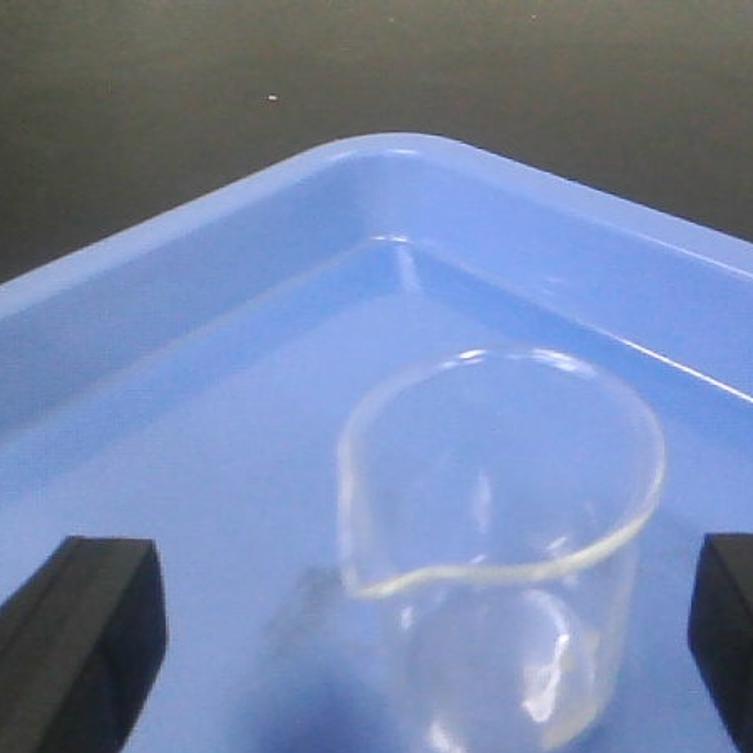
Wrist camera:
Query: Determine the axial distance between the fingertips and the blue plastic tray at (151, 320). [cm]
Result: 12.5
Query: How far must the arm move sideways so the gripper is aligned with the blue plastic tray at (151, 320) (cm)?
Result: left 7.9
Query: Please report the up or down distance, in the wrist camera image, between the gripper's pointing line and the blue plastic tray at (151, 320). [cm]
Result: up 0.1
